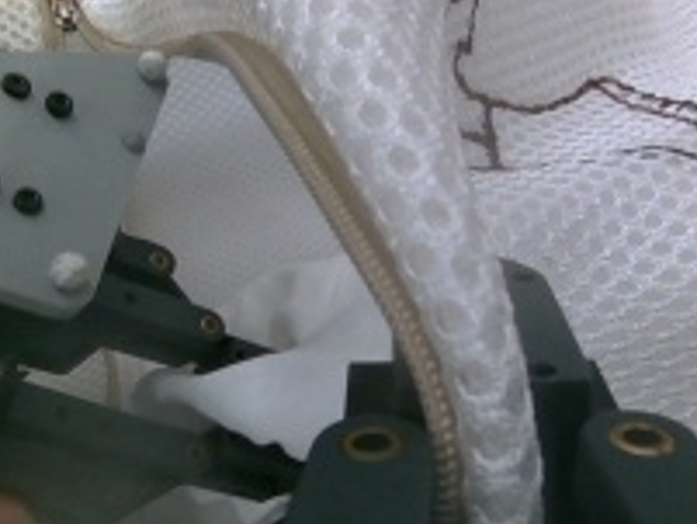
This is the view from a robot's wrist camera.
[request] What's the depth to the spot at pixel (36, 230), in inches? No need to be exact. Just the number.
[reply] 5
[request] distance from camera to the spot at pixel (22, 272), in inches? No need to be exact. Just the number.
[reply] 5
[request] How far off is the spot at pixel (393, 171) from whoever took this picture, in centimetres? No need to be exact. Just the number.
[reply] 8
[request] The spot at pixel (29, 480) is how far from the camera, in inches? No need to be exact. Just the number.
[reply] 6
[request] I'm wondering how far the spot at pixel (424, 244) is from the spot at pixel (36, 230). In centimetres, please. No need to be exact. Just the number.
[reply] 9
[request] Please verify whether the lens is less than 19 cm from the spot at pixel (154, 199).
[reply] No
